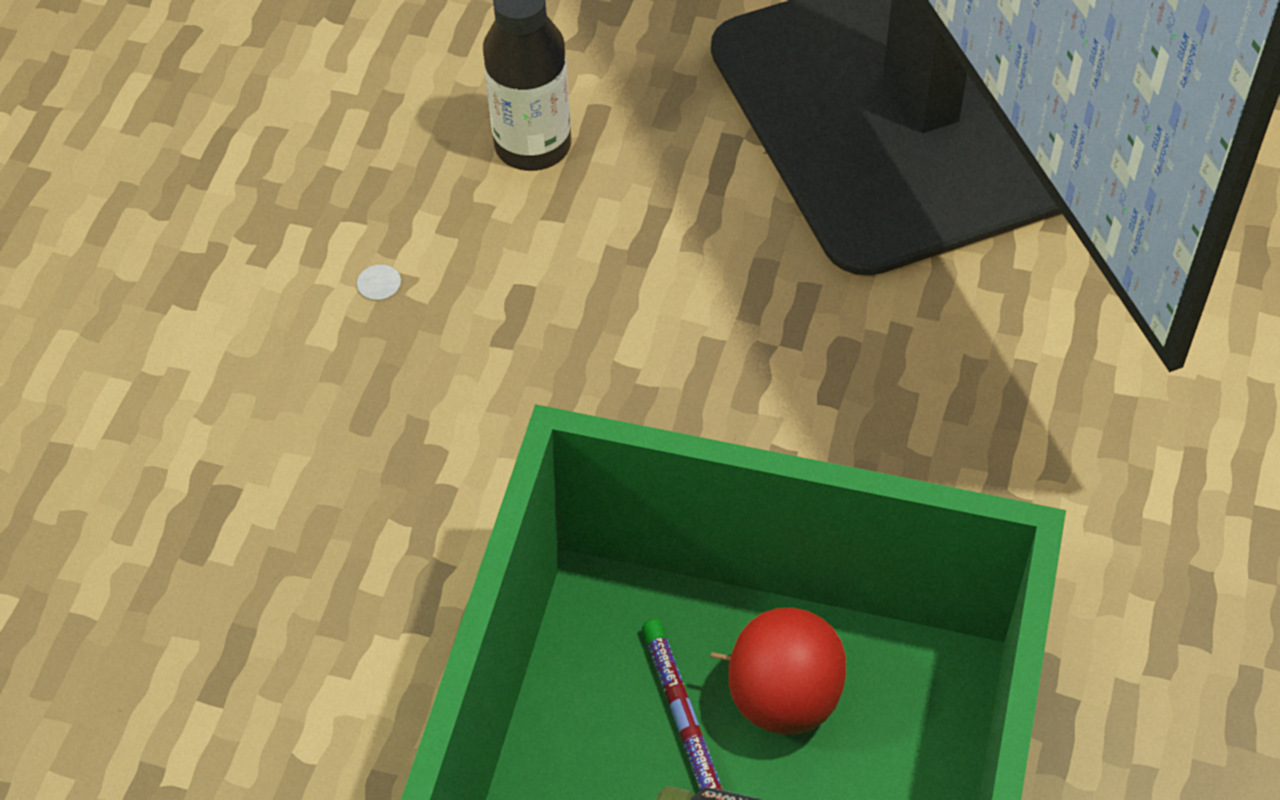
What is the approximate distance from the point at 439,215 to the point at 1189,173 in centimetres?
47.7

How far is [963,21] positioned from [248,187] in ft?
1.449

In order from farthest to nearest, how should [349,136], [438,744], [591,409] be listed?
[349,136]
[591,409]
[438,744]

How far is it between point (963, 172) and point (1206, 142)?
329 millimetres

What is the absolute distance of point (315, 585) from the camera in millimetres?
1069

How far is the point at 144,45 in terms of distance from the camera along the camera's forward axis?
51.00 inches

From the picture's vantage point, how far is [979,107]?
4.060 ft

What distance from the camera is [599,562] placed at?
1070 millimetres

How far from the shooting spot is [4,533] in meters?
1.091

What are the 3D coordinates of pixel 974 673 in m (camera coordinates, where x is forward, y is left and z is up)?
(1.029, -0.171, -0.140)

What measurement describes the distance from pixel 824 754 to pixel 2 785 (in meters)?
0.412

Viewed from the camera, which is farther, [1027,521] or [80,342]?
[80,342]

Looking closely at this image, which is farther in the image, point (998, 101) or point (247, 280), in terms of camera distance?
point (247, 280)

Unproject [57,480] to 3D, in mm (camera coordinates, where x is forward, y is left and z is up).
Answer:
(1110, 321, -44)

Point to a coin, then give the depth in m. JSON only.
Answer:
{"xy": [379, 283], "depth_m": 1.180}

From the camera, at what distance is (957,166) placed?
1211 millimetres

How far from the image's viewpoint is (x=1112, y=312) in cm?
116.0

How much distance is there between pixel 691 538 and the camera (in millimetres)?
1032
